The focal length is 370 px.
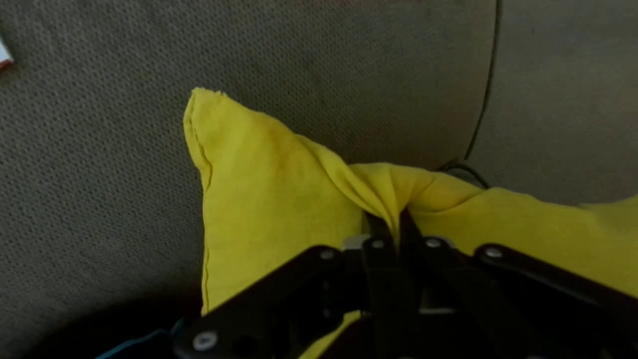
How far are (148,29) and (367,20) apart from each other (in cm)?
13.6

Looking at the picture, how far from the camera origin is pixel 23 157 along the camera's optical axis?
201mm

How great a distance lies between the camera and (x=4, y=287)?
0.233 metres

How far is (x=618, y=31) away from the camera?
0.958 m

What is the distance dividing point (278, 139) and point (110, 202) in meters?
0.126

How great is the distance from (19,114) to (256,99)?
0.414ft

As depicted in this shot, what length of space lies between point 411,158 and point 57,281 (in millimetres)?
305

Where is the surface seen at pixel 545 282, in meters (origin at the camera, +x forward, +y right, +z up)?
(0.105, 0.064, -0.029)

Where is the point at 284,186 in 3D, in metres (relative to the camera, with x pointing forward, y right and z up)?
(0.182, -0.018, -0.003)

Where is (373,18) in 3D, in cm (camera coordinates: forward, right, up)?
(24.6, 3.5, 11.0)

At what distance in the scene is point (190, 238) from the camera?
0.908ft

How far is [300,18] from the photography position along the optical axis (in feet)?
0.743

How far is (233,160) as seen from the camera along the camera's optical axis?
18.9 cm

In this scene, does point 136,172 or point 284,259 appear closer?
point 284,259

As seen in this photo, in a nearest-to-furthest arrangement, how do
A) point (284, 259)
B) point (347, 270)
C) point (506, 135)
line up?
point (347, 270), point (284, 259), point (506, 135)

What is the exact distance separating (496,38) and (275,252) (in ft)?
0.974

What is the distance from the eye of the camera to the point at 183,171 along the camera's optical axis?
0.240 m

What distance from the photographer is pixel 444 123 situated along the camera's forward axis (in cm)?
35.8

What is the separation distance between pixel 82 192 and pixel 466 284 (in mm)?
221

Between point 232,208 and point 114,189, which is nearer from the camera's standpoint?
point 232,208

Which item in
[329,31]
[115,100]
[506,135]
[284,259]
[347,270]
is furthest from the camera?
[506,135]

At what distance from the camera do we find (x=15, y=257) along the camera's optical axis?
224 mm

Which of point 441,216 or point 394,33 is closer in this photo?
point 441,216
